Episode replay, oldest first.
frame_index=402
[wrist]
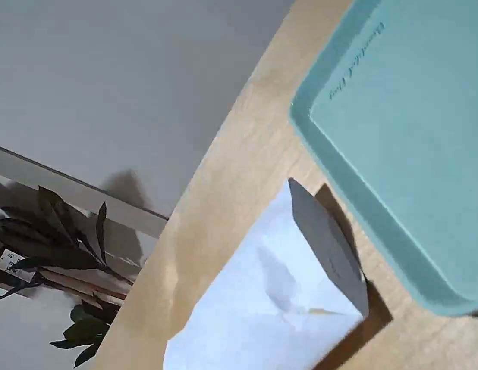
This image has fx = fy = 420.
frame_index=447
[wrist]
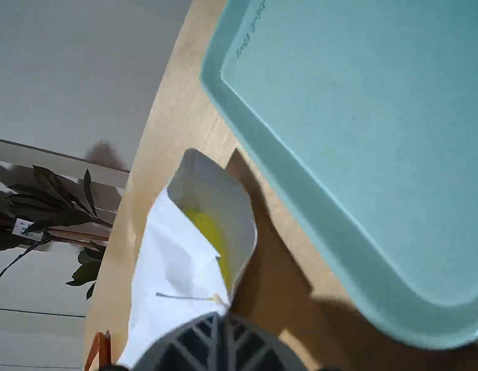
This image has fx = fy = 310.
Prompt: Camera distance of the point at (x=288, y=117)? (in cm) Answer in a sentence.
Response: The camera is separated from the point at (x=288, y=117) by 14.9 cm.

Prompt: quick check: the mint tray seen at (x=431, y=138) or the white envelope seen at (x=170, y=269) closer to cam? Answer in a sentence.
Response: Between the mint tray seen at (x=431, y=138) and the white envelope seen at (x=170, y=269), the one that comes first in depth is the mint tray.

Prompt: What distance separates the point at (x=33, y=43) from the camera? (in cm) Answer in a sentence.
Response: The point at (x=33, y=43) lies at roughly 119.7 cm from the camera.

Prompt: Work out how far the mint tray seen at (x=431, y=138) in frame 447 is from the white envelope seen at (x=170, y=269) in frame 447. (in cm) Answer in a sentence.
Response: The segment joining the mint tray seen at (x=431, y=138) in frame 447 and the white envelope seen at (x=170, y=269) in frame 447 has a length of 11.8 cm.

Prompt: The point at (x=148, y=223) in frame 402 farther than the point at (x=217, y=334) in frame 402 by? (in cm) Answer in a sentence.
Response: The camera's distance to the point at (x=148, y=223) in frame 402 is greater than its distance to the point at (x=217, y=334) in frame 402 by 145.9 cm.

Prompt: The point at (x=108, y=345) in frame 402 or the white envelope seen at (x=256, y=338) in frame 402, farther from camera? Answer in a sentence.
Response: Of the point at (x=108, y=345) in frame 402 and the white envelope seen at (x=256, y=338) in frame 402, the one farther from the camera is the point at (x=108, y=345) in frame 402.

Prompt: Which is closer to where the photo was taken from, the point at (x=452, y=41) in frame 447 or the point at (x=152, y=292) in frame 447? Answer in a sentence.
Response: Depth-wise, of the point at (x=452, y=41) in frame 447 and the point at (x=152, y=292) in frame 447, the nearer is the point at (x=452, y=41) in frame 447.

